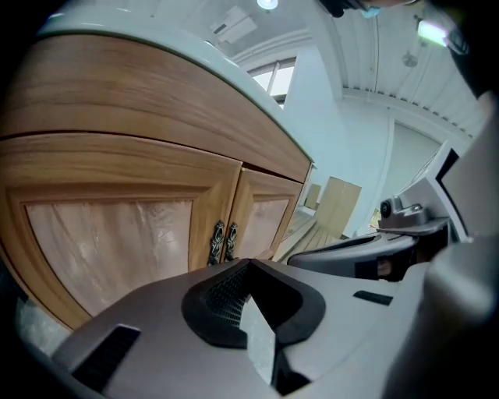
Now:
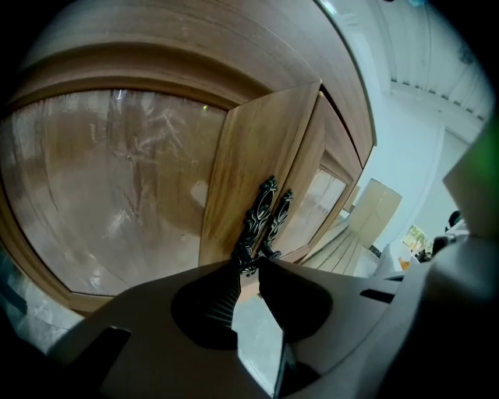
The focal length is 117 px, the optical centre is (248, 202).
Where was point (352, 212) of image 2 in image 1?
[318, 209]
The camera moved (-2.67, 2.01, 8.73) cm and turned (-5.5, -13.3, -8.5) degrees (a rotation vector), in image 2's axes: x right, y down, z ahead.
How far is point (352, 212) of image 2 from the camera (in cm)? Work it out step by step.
Match in image 1: (318, 209)
Lens distortion: too large to triangulate
Depth ~ 158.1 cm
